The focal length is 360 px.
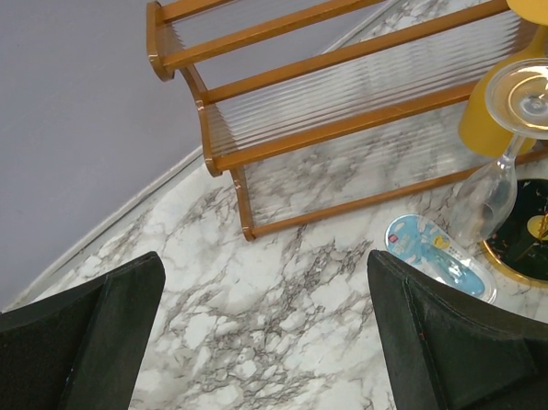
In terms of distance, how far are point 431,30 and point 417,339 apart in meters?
0.508

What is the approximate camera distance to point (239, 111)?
0.556m

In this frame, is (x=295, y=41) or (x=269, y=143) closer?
(x=269, y=143)

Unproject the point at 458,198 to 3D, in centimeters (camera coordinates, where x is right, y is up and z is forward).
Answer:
(20.6, 0.8, 39.7)

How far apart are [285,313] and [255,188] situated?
0.220 meters

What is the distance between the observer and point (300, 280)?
0.537 metres

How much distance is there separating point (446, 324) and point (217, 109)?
1.660 feet

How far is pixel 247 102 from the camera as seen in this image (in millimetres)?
544

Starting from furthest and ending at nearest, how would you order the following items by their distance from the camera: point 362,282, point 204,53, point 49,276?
1. point 49,276
2. point 362,282
3. point 204,53

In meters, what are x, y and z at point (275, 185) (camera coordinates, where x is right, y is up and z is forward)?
(0.004, 0.034, 0.624)

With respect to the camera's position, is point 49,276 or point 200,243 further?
point 49,276

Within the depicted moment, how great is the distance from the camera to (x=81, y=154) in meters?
0.576

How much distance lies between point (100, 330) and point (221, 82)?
0.552m

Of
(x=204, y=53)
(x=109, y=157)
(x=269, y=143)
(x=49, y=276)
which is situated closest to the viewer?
(x=204, y=53)

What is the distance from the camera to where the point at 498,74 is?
259 mm

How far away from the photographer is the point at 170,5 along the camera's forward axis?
41.9cm

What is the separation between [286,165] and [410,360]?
54.8cm

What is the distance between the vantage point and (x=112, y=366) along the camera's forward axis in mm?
103

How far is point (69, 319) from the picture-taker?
8.4cm

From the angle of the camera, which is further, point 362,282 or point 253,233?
point 253,233

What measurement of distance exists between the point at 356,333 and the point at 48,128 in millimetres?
521

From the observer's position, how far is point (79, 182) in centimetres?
60.5

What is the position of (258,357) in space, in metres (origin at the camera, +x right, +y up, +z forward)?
(-0.022, -0.215, 0.502)
